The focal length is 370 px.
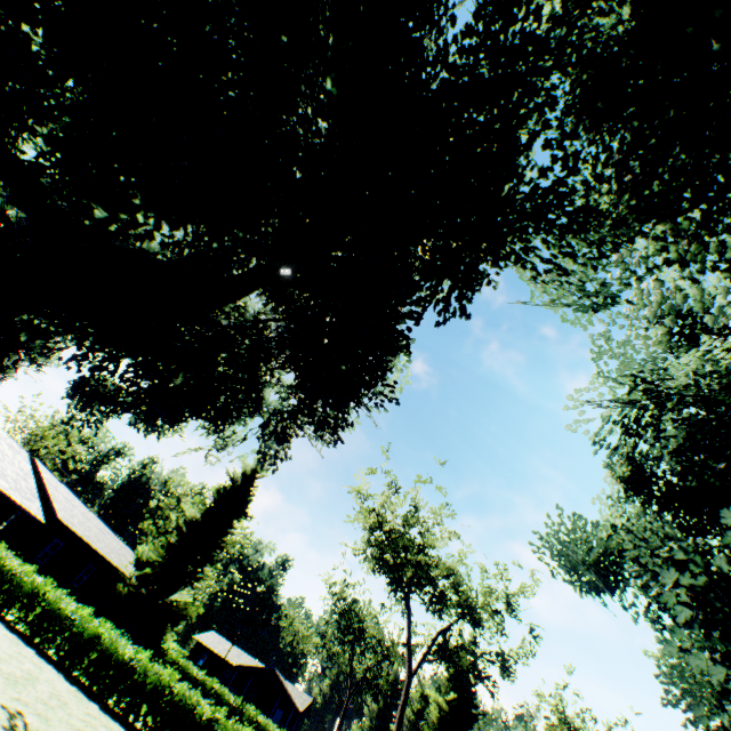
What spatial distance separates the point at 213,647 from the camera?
60.5m

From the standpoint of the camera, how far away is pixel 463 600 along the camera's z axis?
31375 mm

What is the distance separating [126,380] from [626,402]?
22.1 meters

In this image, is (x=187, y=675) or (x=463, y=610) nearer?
(x=463, y=610)

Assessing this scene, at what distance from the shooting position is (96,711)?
44.9ft

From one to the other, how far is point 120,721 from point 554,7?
29875mm

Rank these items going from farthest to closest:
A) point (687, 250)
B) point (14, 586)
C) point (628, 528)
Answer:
point (14, 586)
point (628, 528)
point (687, 250)

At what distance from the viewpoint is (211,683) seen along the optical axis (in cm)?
3488

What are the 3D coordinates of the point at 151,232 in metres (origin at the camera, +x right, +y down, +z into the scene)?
(-6.67, -4.14, 11.38)

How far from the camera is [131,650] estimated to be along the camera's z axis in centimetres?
1662

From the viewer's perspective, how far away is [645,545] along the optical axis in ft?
42.5

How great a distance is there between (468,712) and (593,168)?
44158 mm

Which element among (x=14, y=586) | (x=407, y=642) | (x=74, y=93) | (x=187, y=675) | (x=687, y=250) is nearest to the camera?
(x=687, y=250)

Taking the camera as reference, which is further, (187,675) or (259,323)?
(187,675)

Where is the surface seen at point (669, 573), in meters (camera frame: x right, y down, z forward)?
(9.21, 6.31, 11.06)

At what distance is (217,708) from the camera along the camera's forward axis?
49.9 feet

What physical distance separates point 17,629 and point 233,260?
2026 cm

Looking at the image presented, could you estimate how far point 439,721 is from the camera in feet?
107

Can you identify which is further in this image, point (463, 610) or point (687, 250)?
point (463, 610)

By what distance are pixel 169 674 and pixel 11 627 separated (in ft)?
25.6

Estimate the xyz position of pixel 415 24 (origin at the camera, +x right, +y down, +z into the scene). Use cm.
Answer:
(153, -1049, 1124)

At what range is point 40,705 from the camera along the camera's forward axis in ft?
35.5

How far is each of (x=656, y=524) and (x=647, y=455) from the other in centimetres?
329
